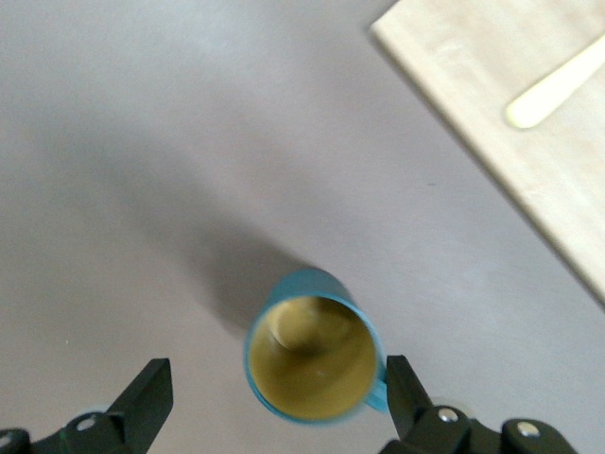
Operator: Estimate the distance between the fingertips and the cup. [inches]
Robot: 5.5
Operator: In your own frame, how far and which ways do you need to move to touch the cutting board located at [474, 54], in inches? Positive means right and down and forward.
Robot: (+5.7, -7.1, +5.5)
